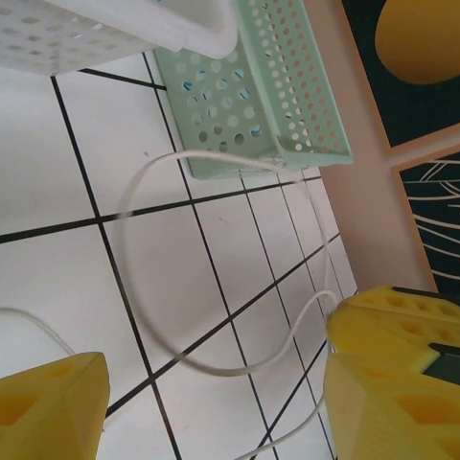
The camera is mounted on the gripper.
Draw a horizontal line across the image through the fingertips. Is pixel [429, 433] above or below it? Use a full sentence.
In the image, pixel [429, 433] is below the fingertips.

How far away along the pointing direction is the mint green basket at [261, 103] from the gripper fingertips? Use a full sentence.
Ignoring sideways offset, the mint green basket at [261, 103] is ahead of the fingertips along the tool axis by 20.9 centimeters.

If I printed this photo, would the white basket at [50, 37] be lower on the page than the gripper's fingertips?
No.

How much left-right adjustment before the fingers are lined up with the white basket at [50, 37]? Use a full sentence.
Relative to the jaws, the side-to-side position of the white basket at [50, 37] is 7.2 centimeters left.

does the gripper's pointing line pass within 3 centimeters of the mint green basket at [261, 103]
No

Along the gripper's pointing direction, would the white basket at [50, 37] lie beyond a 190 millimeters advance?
No

